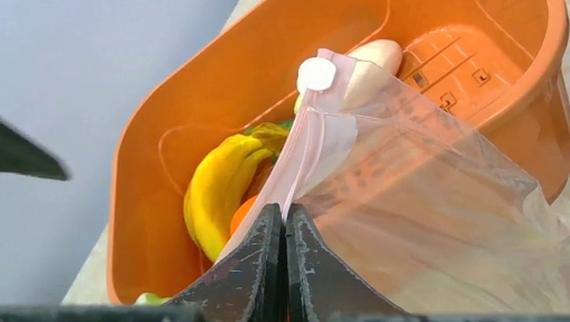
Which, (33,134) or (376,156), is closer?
(376,156)

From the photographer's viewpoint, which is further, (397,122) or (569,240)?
(569,240)

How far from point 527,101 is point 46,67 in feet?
2.28

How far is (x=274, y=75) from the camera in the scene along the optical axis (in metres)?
0.54

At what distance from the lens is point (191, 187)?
1.680 feet

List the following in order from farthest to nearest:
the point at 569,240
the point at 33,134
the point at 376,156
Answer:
the point at 33,134 → the point at 569,240 → the point at 376,156

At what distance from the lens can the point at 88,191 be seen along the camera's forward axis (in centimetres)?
80.4

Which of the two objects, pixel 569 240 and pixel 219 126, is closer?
pixel 569 240

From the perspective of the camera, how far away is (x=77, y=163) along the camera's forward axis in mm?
786

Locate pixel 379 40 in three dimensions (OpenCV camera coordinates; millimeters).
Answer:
(100, -127, 506)

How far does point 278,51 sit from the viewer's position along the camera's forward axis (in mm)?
523

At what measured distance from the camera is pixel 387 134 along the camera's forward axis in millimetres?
190

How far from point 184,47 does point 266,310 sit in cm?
86.9

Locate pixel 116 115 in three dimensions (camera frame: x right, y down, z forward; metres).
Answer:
(-0.282, -0.077, 0.819)

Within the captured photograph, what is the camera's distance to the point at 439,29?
505mm

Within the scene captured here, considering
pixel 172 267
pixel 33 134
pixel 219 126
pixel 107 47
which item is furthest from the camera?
pixel 107 47

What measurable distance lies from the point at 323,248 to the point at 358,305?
0.03 meters

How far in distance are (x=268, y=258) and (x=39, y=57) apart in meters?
0.74

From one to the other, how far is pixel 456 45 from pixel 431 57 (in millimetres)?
27

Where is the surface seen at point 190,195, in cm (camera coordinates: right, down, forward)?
(-9.8, 3.6, 50.8)

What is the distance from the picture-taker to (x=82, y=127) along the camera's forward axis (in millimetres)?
782

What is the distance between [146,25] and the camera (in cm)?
83.6

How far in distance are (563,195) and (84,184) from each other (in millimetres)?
690
